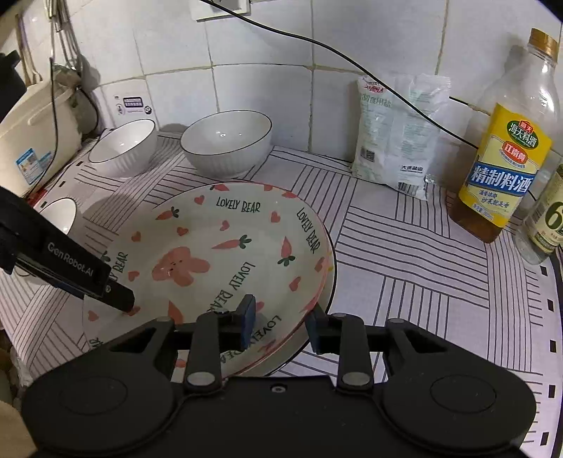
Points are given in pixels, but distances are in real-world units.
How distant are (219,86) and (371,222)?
0.29 meters

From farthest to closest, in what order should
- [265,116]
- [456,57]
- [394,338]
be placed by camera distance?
1. [265,116]
2. [456,57]
3. [394,338]

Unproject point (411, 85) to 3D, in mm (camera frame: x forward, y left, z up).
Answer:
(212, -140, 169)

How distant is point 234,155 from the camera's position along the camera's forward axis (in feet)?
0.88

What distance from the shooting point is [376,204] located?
0.947ft

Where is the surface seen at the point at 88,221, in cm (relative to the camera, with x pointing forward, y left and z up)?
(29.7, 26.9, 3.4)

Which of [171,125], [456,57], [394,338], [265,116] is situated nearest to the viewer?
[394,338]

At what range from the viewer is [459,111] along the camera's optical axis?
8.79 inches

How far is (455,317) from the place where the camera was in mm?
199

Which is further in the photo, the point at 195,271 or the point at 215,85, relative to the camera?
the point at 215,85

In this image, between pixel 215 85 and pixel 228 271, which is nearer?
pixel 228 271

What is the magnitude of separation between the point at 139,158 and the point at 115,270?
0.19 meters

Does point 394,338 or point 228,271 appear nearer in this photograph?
point 394,338

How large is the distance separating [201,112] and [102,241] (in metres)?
0.25

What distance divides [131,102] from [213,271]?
1.405ft

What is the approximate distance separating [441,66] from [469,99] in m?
0.05

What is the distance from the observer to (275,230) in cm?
20.6

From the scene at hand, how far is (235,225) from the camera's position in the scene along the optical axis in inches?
8.75

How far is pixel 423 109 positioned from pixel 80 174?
0.55 m

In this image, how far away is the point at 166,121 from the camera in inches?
16.15

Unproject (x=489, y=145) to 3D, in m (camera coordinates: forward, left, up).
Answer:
(0.183, -0.211, 0.101)

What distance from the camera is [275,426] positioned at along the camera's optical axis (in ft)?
0.14

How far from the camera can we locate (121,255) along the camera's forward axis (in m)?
0.20
